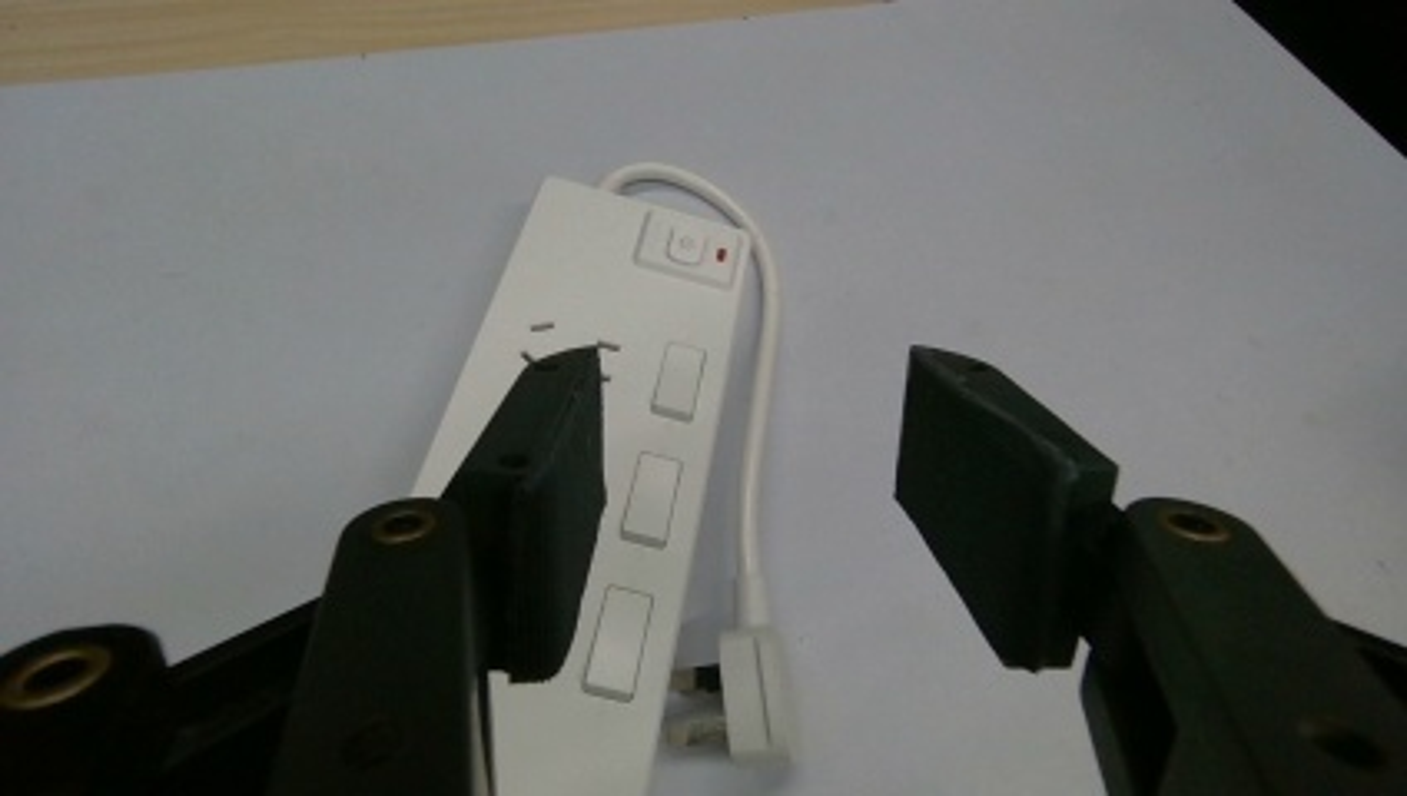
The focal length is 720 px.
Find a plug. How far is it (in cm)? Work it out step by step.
Position in the image: (748, 648)
Edges: (723, 698), (786, 692)
Size in the image = √((786 − 723)² + (698 − 692)²) = 63 px
Real size ≈ 1.7 cm
Distance from the camera = focal length × real size / size in the image = 720 × 1.7 / 63 = 19.4 cm
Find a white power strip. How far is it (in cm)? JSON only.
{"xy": [628, 273], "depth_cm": 26.3}
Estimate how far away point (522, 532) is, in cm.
7.6
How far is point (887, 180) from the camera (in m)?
0.351
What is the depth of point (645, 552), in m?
0.215
